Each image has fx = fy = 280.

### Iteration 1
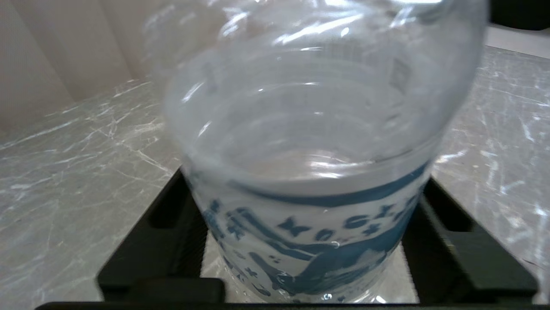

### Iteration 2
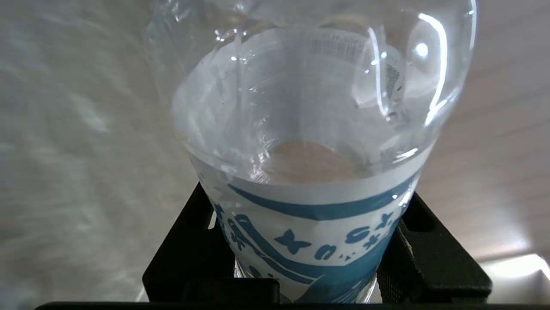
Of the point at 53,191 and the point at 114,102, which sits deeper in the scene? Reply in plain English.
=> Farther: the point at 114,102
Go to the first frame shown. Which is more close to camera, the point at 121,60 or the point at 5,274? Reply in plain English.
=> The point at 5,274 is closest.
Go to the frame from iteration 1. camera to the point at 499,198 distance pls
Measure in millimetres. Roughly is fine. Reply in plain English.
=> Its depth is about 247 millimeters.
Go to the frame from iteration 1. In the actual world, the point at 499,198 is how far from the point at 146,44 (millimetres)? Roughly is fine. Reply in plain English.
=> They're about 465 millimeters apart.
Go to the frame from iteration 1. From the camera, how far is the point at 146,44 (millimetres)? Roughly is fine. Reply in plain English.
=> That's 403 millimeters.
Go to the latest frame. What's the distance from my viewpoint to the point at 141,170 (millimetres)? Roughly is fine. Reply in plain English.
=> It's about 289 millimeters away.
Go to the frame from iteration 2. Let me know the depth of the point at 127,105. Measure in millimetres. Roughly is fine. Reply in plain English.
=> The camera is 303 millimeters from the point at 127,105.
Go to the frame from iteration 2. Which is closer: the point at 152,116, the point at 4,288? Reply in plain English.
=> That would be the point at 4,288.
